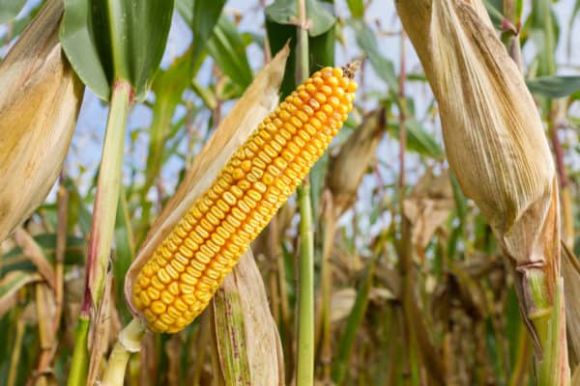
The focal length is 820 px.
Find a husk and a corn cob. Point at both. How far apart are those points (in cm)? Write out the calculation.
Husk: at (214, 159), depth ≈ 55.4 cm
Corn cob: at (242, 201), depth ≈ 50.1 cm
Gap in the image plane ≈ 3.5 cm
Depth gap = 55.4 − 50.1 = 5.3 cm
Distance = √(gap in the image plane² + depth gap²) = √(3.5² + 5.3²) = 6.4 cm
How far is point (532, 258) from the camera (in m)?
0.51
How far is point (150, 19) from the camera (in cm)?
54.6
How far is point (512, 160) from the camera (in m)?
0.52
